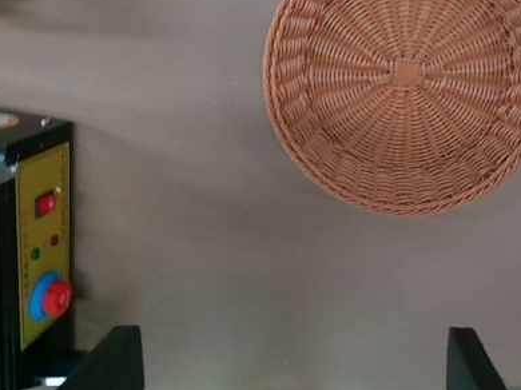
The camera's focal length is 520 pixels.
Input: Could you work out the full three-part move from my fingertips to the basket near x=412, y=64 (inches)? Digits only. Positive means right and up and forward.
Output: +3.7, +3.8, +16.1
